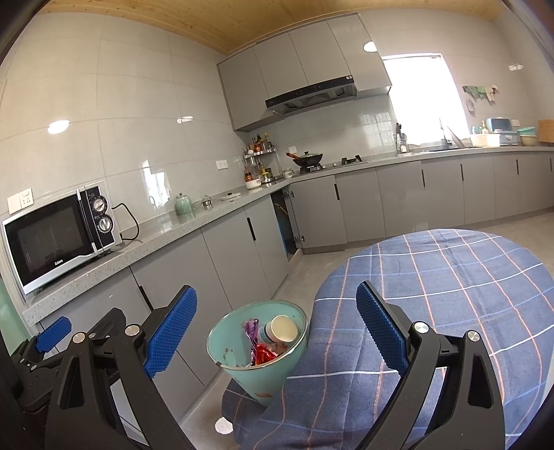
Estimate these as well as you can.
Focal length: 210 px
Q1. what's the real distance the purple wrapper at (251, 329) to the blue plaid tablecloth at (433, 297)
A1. 41.9 cm

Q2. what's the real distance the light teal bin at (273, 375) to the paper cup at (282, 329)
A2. 12.9 cm

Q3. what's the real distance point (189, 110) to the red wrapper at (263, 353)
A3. 194.6 cm

